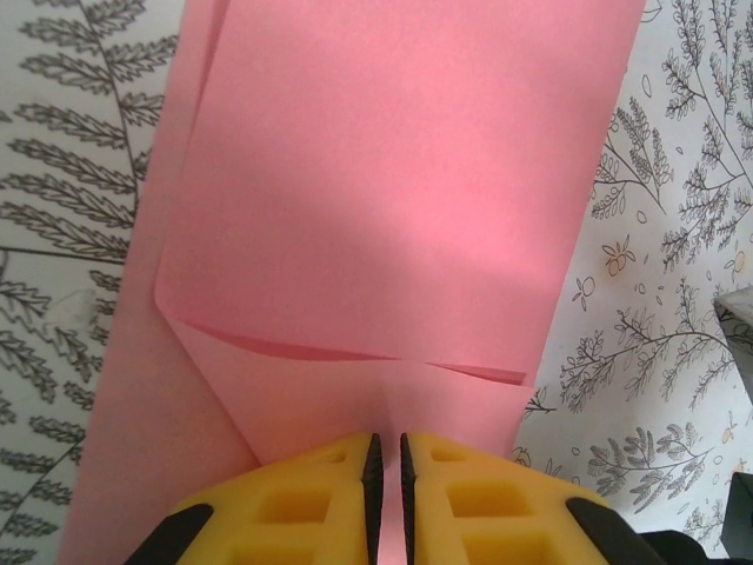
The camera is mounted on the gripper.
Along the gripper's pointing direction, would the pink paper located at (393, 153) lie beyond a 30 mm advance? No
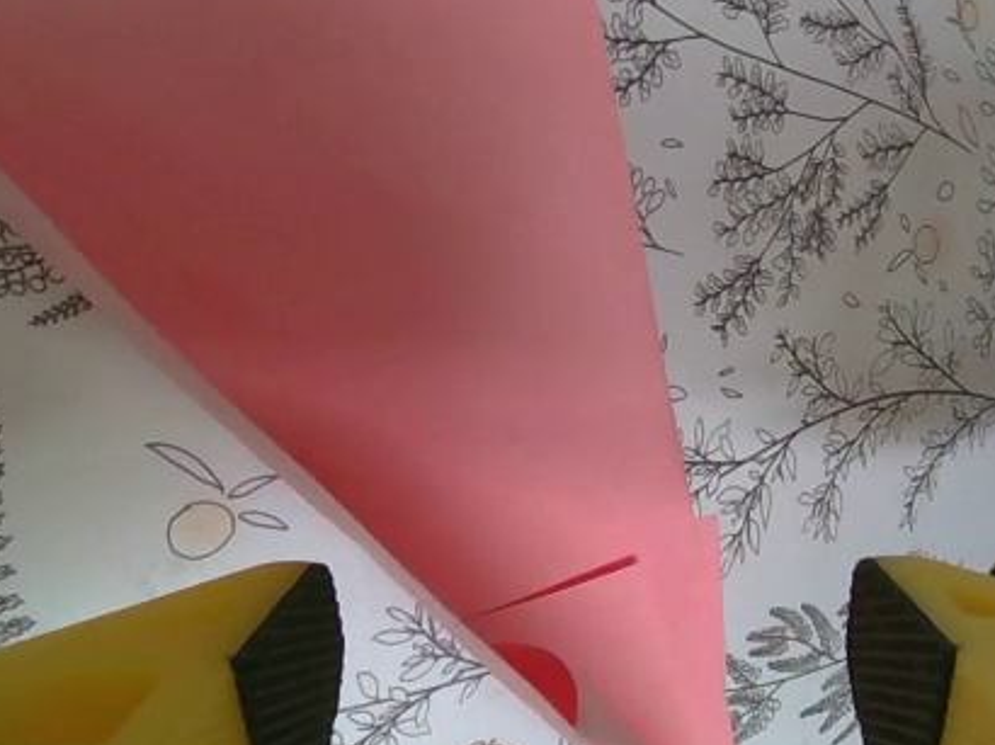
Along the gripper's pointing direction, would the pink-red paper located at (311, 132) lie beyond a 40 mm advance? Yes
